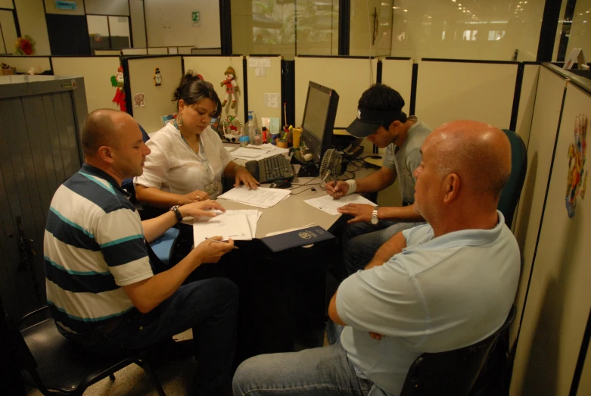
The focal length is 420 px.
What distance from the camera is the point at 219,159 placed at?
242cm

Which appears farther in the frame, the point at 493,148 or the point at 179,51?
the point at 179,51

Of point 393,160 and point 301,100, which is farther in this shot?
point 301,100

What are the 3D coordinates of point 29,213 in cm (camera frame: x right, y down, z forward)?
(-117, 7, 184)

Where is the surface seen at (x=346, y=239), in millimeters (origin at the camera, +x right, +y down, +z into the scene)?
(288, 236, 2359)

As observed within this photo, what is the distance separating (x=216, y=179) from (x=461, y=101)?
5.18 ft

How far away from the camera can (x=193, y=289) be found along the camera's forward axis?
1.58m

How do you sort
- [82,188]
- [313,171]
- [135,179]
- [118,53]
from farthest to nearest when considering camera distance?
[118,53] → [313,171] → [135,179] → [82,188]

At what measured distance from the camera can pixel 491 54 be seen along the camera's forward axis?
4.72 m

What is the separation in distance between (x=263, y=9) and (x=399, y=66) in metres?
2.90

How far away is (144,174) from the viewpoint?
2086mm

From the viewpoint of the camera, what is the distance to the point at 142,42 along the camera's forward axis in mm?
8008

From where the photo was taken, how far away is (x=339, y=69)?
2.93 m

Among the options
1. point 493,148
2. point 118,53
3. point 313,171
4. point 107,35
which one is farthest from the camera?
point 107,35

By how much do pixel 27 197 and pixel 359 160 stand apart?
6.23 ft

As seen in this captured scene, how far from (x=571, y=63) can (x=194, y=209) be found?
72.8 inches

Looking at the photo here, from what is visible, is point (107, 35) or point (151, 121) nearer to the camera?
point (151, 121)

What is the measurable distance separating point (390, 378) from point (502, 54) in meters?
4.62

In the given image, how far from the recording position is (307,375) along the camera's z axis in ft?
4.02

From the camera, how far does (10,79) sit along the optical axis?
179 centimetres

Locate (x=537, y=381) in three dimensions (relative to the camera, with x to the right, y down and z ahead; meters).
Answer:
(0.75, 0.57, 1.29)

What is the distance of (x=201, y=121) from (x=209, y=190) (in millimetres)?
378

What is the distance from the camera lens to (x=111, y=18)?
7.59m
